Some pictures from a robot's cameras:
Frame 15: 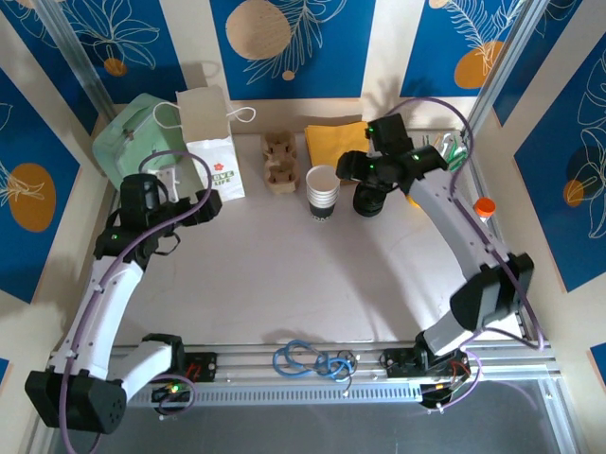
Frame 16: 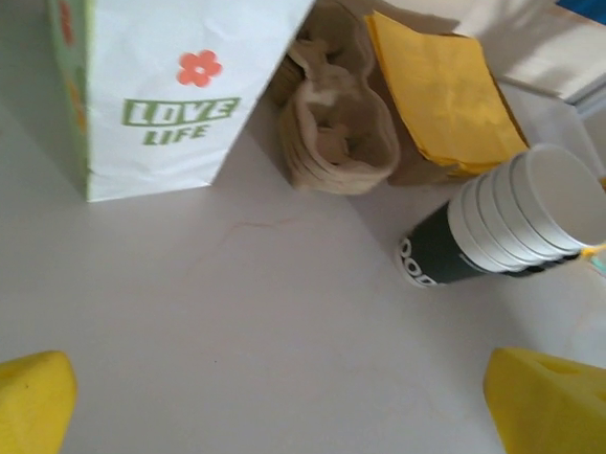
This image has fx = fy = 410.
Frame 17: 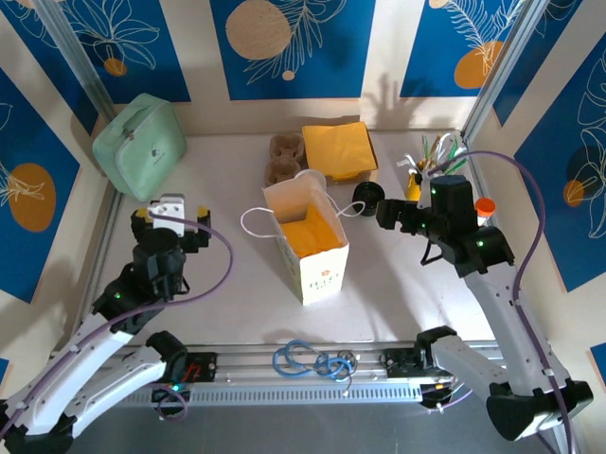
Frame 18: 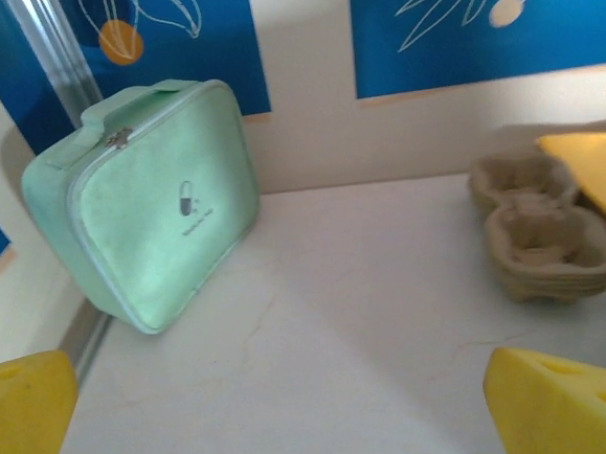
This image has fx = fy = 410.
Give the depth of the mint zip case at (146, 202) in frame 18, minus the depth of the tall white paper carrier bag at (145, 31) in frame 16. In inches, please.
8.9

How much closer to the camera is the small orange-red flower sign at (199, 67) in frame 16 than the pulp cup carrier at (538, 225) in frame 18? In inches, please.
8.0

